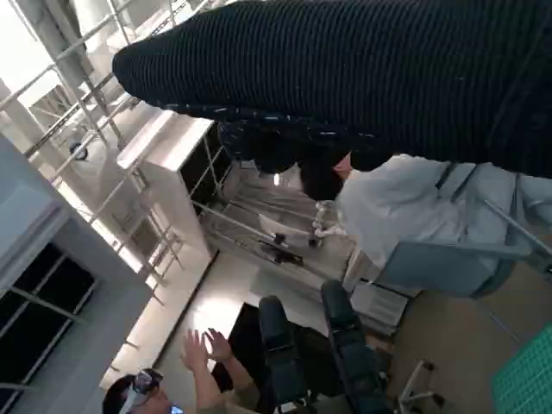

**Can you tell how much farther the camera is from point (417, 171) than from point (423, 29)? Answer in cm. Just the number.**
88.1

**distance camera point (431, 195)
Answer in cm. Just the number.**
102.8

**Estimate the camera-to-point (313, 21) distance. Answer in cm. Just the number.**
7.3

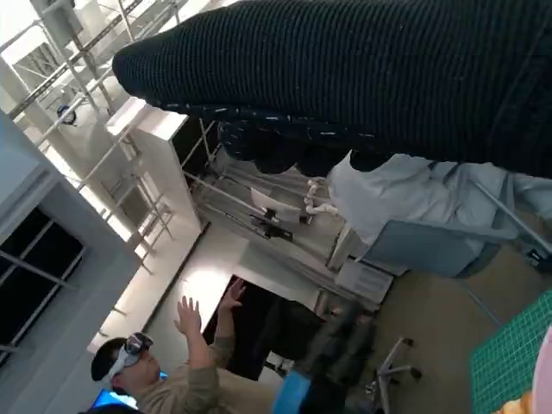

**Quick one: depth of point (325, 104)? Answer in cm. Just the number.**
6.5

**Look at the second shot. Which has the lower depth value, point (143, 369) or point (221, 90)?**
point (221, 90)

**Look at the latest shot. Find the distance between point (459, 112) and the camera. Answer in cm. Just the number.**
5.8

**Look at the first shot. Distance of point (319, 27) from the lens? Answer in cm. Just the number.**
7.3

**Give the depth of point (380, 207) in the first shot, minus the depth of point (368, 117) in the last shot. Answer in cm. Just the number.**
99.6

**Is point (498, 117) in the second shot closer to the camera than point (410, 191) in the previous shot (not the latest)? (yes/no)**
Yes.

